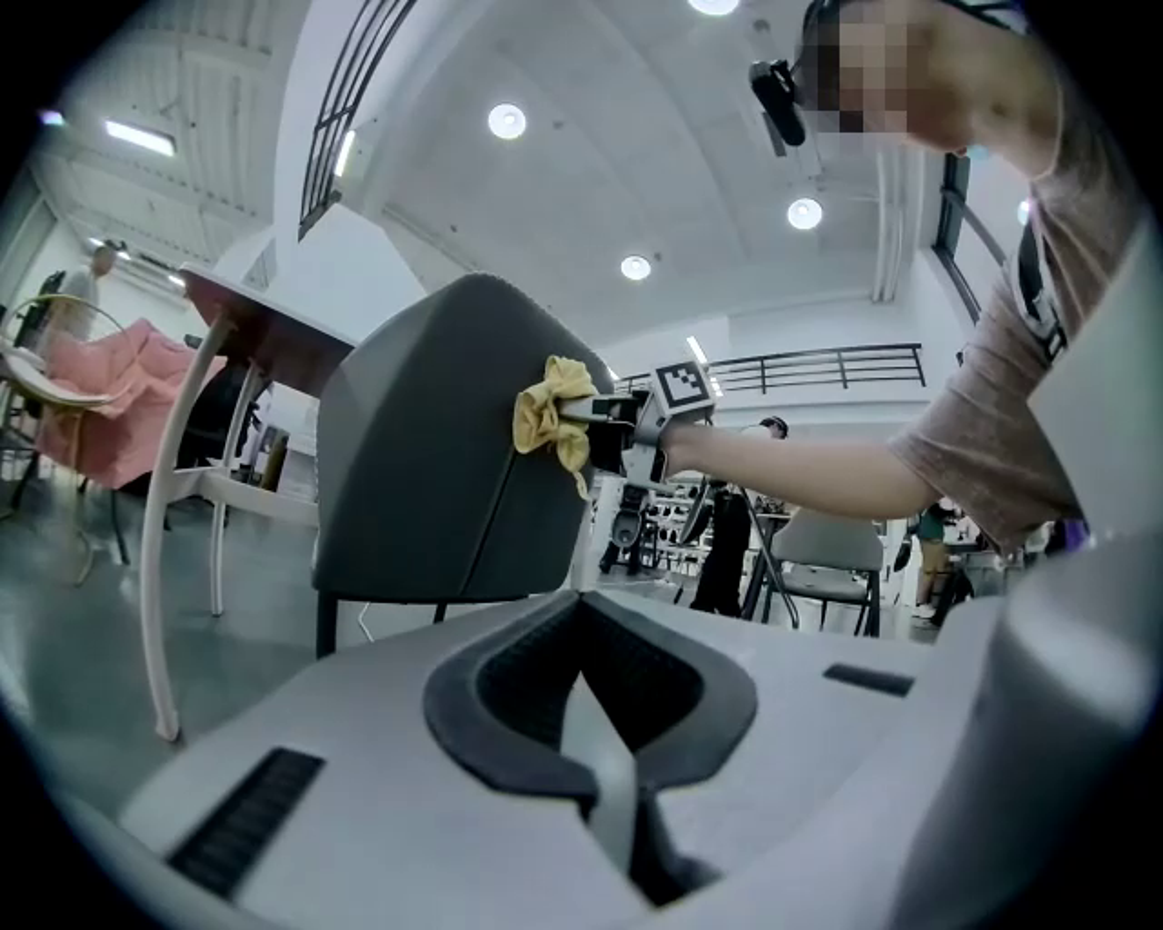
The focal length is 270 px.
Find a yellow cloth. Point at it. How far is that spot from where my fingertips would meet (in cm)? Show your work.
Where the fingertips would meet: at (599, 586), depth ≈ 11.0 cm
Yellow cloth: at (538, 427), depth ≈ 31.7 cm
Forward = object depth - fingertip depth = 31.7 - 11.0 = 20.7 cm
Right of the fingertips ≈ -5.7 cm
Down from the fingertips ≈ -9.2 cm
Total distance = √(forward² + right² + down²) = √(20.7² + (-5.7)² + (-9.2)²) = 23.4 cm
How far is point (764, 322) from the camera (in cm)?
437.0
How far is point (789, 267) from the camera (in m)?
3.721
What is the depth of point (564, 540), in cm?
47.3
